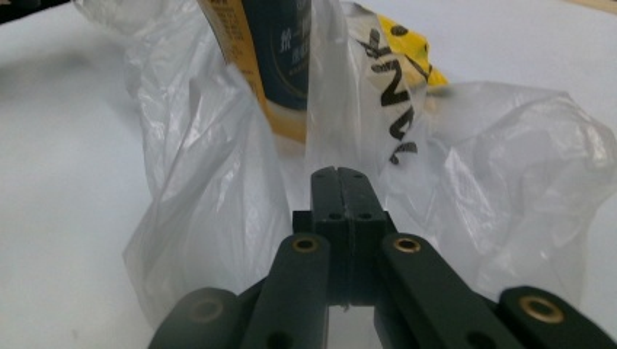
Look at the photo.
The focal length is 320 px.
(1) Give a pixel on any bag, and its distance along the optical axis in cm.
Solution: x=510, y=167, 17.9 cm
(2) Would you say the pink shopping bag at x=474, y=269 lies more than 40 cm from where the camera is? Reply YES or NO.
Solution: I can't answer that: there isn't a pink shopping bag in the photo.
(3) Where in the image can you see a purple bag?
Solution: I can't find the purple bag in this picture.
